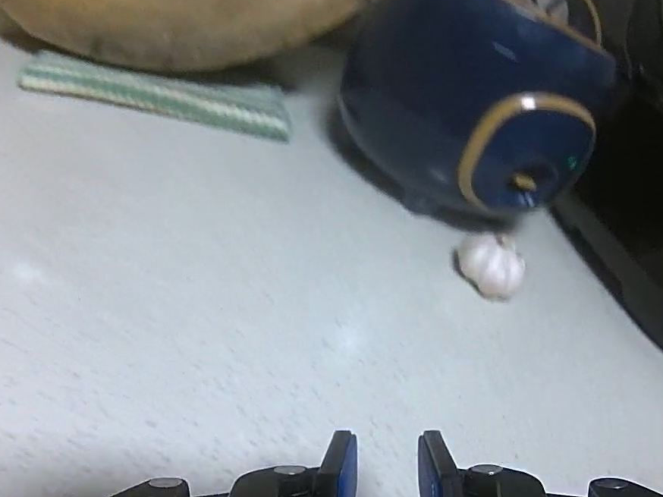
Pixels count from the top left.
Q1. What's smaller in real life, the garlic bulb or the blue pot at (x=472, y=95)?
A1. the garlic bulb

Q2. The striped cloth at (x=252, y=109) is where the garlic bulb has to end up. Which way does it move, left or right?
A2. left

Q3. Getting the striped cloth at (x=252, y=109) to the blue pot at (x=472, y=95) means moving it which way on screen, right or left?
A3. right

